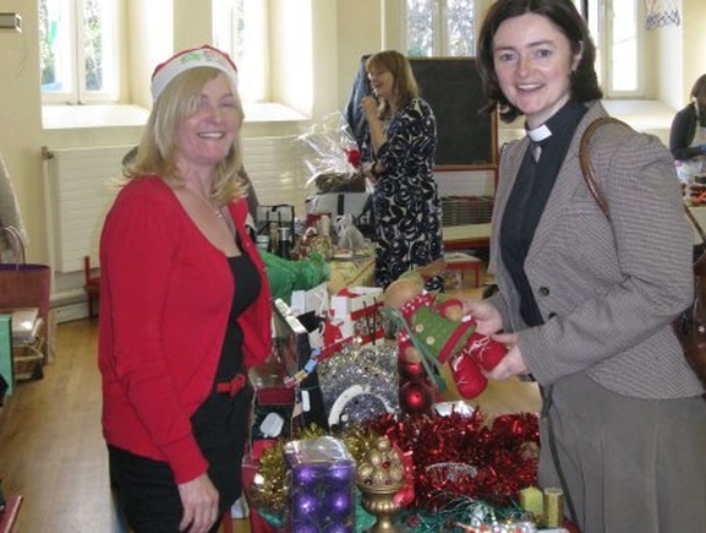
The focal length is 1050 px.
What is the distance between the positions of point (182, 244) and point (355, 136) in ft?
14.7

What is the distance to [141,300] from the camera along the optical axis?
1.68 meters

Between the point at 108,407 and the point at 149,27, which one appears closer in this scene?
the point at 108,407

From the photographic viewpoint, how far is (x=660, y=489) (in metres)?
1.63

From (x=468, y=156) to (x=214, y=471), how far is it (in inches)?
268

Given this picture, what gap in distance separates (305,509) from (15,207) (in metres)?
3.53

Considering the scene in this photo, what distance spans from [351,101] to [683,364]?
5.20 metres

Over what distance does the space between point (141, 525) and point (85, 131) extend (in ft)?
17.7

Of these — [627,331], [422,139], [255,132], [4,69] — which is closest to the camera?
[627,331]

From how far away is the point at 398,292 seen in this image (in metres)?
2.00

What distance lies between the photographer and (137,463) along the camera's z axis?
5.79 ft

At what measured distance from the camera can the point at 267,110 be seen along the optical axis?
818cm

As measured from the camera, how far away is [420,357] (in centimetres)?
192

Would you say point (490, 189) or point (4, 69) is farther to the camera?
point (490, 189)

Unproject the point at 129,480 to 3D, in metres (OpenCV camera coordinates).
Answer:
(-0.38, 0.36, 1.79)

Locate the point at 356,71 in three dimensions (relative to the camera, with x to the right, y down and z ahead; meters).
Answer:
(0.03, -1.55, 8.33)

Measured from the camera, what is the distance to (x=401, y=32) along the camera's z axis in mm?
8826

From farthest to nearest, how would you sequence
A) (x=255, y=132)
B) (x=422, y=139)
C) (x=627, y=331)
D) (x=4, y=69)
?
1. (x=255, y=132)
2. (x=4, y=69)
3. (x=422, y=139)
4. (x=627, y=331)

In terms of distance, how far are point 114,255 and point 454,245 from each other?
6.71 meters

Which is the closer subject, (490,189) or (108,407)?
(108,407)

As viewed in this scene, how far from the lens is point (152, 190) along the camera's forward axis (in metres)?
1.73

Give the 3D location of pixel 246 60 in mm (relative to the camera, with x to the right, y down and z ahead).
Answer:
(-849, -1640, 8357)

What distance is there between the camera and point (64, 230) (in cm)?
662
